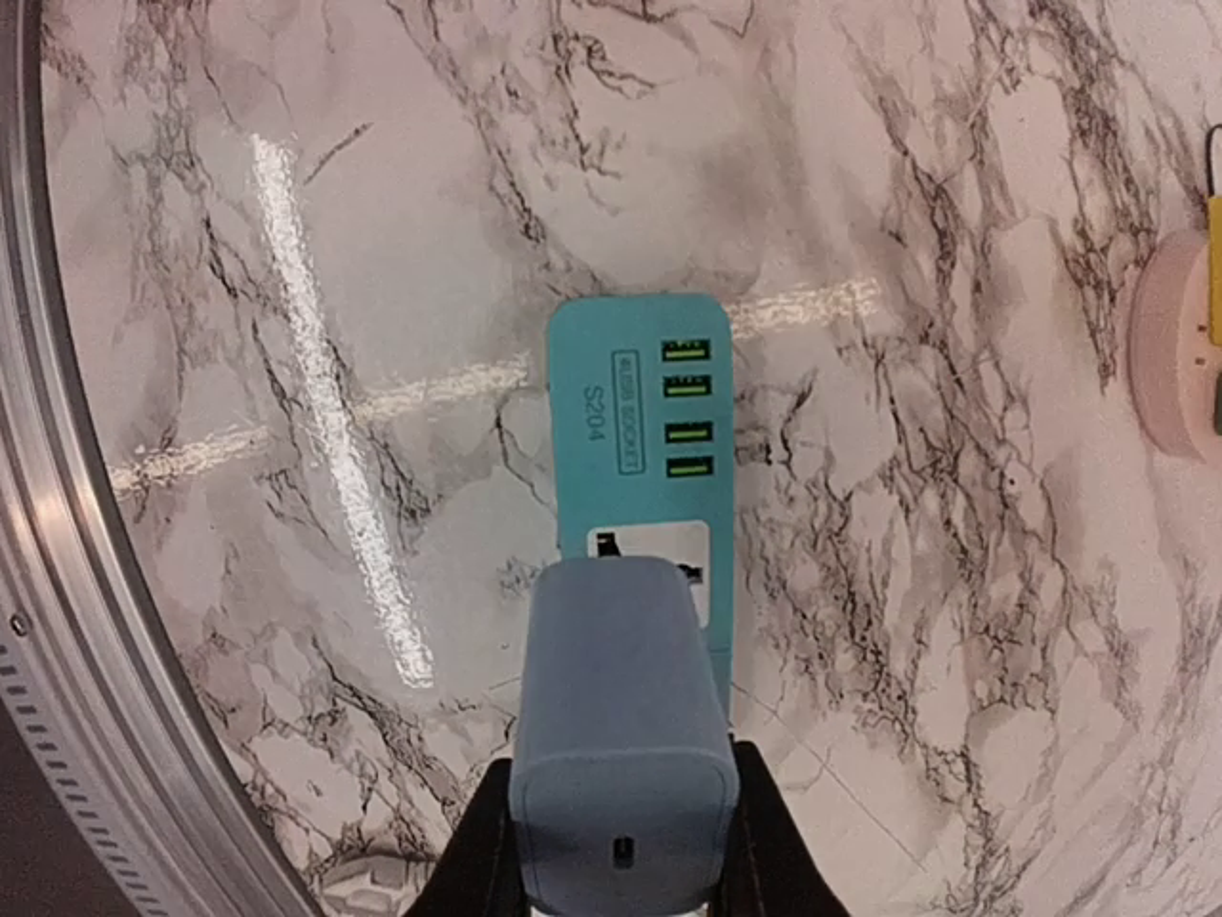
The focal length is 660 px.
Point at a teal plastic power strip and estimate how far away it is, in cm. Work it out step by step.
Location: (638, 363)
Endpoints: (558, 500), (732, 500)
Span in the image = 732 - 558 = 174 px
Physical span ≈ 4.7 cm
Distance from the camera = focal length × physical span / span in the image = 660 × 4.7 / 174 = 17.8 cm
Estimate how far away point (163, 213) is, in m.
0.181
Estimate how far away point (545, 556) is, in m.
0.212
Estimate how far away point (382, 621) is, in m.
0.215
